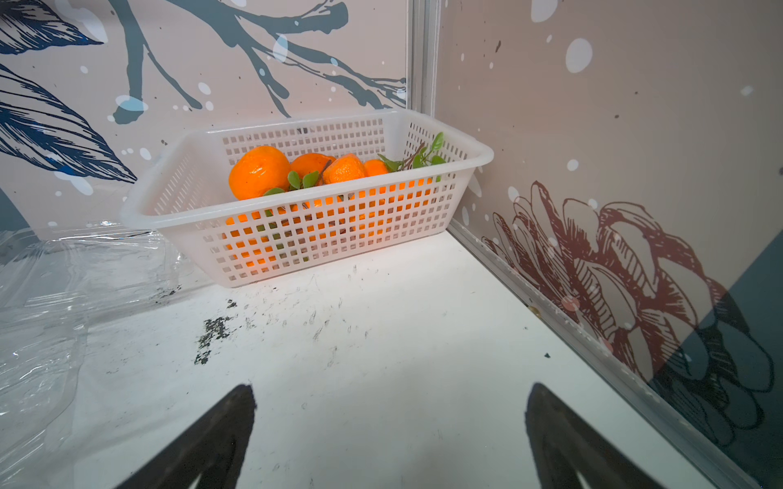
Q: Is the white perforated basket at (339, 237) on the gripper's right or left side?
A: left
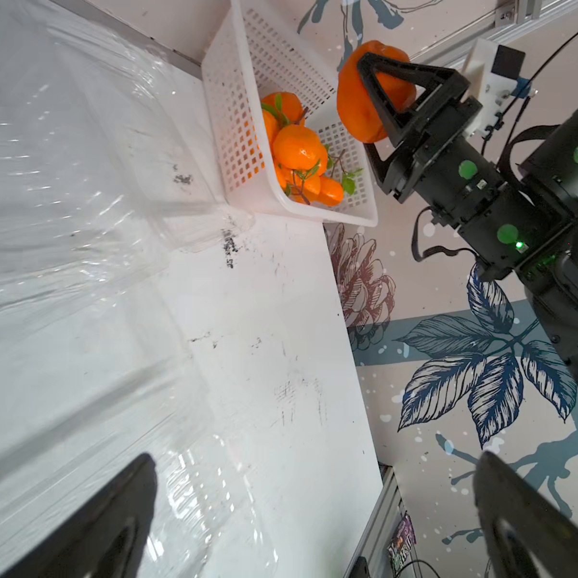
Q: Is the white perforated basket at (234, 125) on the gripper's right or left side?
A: left
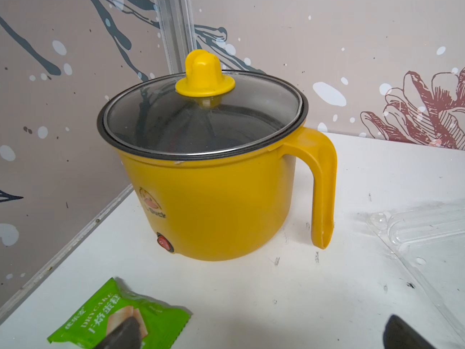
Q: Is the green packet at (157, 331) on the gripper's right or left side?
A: left
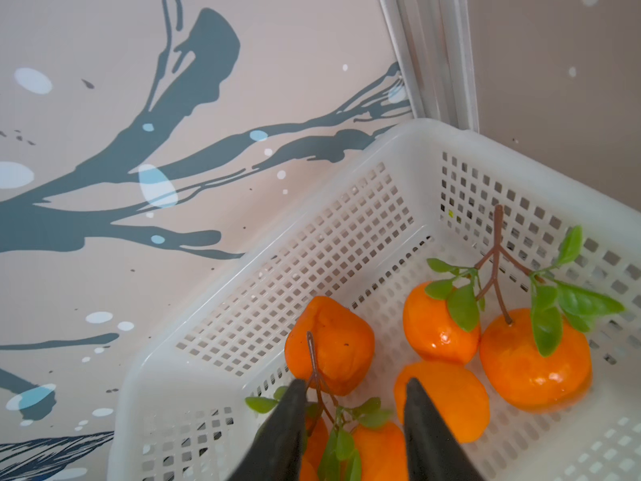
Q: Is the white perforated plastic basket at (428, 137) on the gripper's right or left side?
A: right
